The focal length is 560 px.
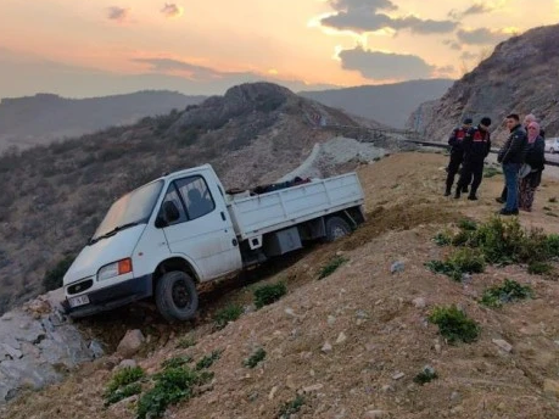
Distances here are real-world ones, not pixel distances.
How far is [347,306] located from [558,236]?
3769 mm

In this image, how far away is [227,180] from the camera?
37200mm

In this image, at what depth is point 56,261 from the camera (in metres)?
26.9

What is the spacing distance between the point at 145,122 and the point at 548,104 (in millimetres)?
42483

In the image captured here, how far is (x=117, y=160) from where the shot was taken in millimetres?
49048

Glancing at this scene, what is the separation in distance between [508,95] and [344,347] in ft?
147

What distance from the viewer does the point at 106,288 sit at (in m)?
8.10

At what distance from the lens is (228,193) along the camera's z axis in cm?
1059

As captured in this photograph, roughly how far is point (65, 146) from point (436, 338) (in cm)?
5826

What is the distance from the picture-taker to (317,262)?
958cm

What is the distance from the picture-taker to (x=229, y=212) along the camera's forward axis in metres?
9.58

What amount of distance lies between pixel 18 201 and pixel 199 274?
38.3 metres

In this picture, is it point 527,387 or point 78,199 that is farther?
point 78,199

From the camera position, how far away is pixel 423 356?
4.84 meters

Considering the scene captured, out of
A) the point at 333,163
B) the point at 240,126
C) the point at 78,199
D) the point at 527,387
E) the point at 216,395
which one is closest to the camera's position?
the point at 527,387

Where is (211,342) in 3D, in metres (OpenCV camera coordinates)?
(-0.87, 1.69, 7.05)

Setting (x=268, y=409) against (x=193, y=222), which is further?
(x=193, y=222)

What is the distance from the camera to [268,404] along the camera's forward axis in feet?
15.6

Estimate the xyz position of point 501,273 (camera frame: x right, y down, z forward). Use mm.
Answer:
(2770, 800, 7015)

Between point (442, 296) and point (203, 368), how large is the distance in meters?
2.73

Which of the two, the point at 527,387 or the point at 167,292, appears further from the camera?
the point at 167,292

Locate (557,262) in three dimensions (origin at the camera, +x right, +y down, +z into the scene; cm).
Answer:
(370, 71, 749)

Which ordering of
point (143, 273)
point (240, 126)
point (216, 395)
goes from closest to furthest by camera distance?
point (216, 395), point (143, 273), point (240, 126)
